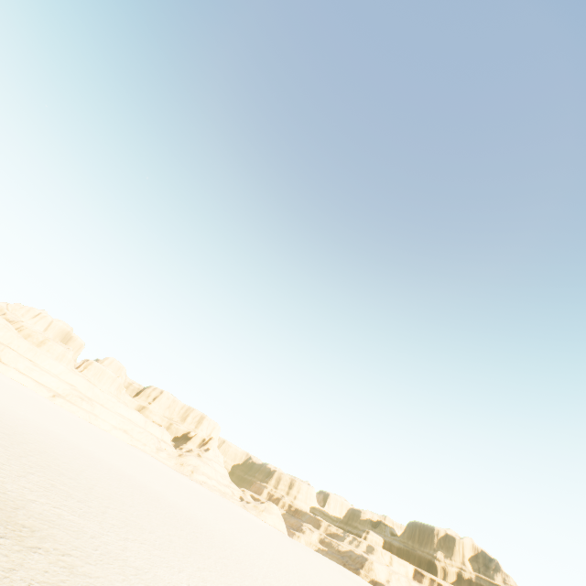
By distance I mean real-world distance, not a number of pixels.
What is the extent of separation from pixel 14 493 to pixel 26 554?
4.09 meters

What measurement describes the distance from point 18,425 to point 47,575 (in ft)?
68.9

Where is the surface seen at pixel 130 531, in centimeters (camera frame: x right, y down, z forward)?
(-690, 1012, 1244)

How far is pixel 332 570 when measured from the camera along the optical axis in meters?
55.8

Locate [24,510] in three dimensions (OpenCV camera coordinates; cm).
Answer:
(-813, 658, 886)

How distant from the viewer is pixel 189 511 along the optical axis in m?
27.1

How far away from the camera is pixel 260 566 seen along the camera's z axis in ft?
68.6

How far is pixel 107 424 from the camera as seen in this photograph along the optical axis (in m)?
78.9

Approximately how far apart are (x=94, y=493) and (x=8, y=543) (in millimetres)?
9920

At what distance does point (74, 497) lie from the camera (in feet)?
41.5

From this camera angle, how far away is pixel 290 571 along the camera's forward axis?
26188mm

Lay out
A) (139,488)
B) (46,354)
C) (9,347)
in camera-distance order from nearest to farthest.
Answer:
(139,488), (9,347), (46,354)

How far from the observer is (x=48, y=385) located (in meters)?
72.6

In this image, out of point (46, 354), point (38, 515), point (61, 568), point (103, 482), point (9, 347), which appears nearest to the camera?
point (61, 568)

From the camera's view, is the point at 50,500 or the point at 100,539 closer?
the point at 100,539

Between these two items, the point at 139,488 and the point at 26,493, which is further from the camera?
the point at 139,488

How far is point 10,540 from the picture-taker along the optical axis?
6.96 metres

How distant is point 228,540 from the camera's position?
23.7 meters

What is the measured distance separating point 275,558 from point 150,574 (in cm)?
2626

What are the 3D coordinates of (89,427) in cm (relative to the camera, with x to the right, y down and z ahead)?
(-4385, 2887, 6306)

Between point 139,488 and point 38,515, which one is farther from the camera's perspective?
point 139,488

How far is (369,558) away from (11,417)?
272ft

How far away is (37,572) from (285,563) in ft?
103
